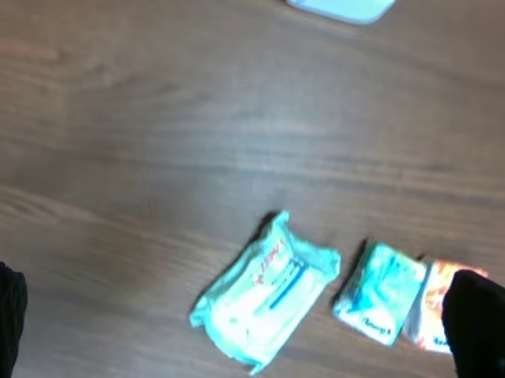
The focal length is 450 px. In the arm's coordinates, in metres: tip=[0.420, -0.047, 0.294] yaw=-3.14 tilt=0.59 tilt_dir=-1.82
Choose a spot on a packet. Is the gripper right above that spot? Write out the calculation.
Packet: pixel (251, 308)
Spot straight below the gripper: (171, 205)
Offset right in the image ≈ 0.066 m
Offset up in the image ≈ -0.081 m
Image right, in the arm's axes = (cos(yaw), sin(yaw)) = (cos(-3.14), sin(-3.14)) = (-1.000, -0.002)
Image up, in the arm's axes = (-sin(yaw), cos(yaw)) = (0.002, -1.000)
Move = offset right × image right + offset up × image up = 0.066 × (-1.000, -0.002) + (-0.081) × (0.002, -1.000) = (-0.066, 0.081) m
Target = tip + move = (0.420, -0.047) + (-0.066, 0.081) = (0.354, 0.034) m
Distance to move = √((-0.066)² + 0.081²) = 0.104 m
Lined up (within 0.02 m)? 0.104 ≥ 0.02, so no
